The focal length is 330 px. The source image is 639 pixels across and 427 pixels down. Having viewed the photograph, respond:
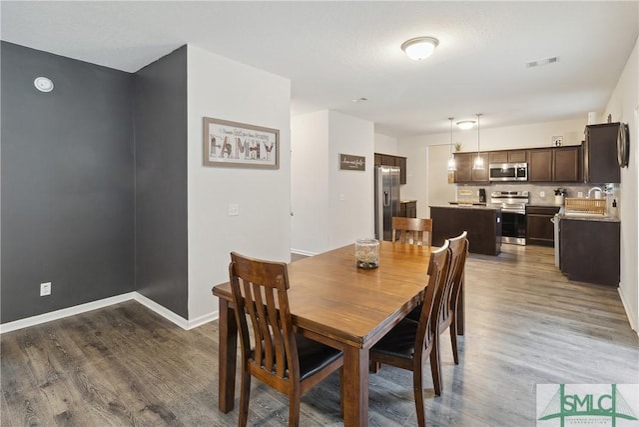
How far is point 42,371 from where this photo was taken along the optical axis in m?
2.30

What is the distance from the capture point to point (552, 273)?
181 inches

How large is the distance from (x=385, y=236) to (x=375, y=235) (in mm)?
208

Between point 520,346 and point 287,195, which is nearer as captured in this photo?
point 520,346

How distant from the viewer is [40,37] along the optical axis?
2.75 metres

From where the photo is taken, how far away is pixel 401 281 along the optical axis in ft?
6.20

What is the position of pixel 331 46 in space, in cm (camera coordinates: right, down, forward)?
(11, -153, 302)

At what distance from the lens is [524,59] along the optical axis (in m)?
3.35

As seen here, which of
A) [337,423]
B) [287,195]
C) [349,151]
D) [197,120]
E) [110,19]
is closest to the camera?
[337,423]

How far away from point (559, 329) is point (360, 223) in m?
3.85

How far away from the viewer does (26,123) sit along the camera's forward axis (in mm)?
2963

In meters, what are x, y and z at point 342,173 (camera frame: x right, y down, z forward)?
(0.42, -0.71, 5.88)

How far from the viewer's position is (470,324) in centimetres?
299

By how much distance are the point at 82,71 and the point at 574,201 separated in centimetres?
612

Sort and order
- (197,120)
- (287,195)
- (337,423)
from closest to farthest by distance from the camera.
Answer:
1. (337,423)
2. (197,120)
3. (287,195)

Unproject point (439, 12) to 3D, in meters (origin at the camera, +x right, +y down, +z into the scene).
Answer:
(0.89, -1.49, 2.44)

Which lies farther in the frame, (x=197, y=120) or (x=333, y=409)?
(x=197, y=120)

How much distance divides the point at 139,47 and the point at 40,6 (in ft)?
2.46

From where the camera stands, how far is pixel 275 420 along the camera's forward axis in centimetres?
181

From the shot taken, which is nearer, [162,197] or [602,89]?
[162,197]

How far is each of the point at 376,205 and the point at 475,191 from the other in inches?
107

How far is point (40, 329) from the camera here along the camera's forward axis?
295cm

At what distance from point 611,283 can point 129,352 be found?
5158 mm
